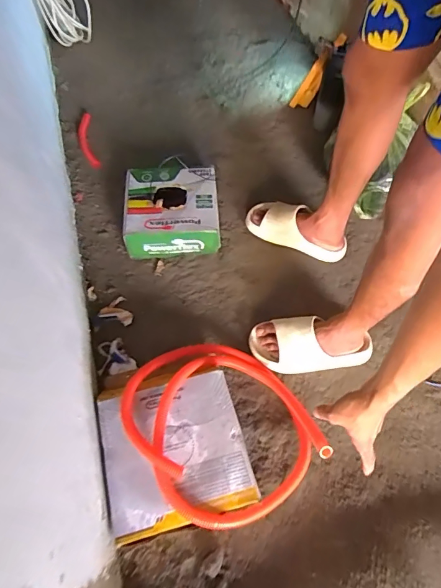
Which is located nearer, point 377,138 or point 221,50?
point 377,138

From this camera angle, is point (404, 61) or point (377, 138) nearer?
point (404, 61)

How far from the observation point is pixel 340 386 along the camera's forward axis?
88.1 centimetres

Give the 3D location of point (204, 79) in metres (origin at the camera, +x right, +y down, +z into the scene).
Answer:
(-0.053, -0.716, 1.360)

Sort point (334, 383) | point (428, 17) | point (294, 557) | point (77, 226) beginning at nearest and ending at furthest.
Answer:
point (428, 17) < point (294, 557) < point (334, 383) < point (77, 226)

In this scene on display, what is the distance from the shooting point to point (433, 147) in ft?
1.53

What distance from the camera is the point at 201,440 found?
745 millimetres

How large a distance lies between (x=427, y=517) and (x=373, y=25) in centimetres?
79.9

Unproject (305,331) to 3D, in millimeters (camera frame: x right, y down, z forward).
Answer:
(177, 78, 841)

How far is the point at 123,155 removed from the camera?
46.78 inches

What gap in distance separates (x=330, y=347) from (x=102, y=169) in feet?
2.60

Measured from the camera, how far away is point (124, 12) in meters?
1.51

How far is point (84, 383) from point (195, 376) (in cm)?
21.0

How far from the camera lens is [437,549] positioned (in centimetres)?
69.2

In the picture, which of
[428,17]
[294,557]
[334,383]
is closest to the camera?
[428,17]

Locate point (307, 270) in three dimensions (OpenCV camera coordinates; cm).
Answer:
(21.8, -6.0, 102.5)

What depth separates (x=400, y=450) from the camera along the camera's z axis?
0.81 metres

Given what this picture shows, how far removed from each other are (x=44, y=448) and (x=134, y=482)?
0.743ft

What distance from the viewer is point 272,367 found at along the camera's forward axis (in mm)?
881

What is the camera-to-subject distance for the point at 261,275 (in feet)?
3.34

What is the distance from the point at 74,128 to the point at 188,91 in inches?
15.51

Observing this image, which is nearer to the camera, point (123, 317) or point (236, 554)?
point (236, 554)

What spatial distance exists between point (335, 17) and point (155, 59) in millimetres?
603
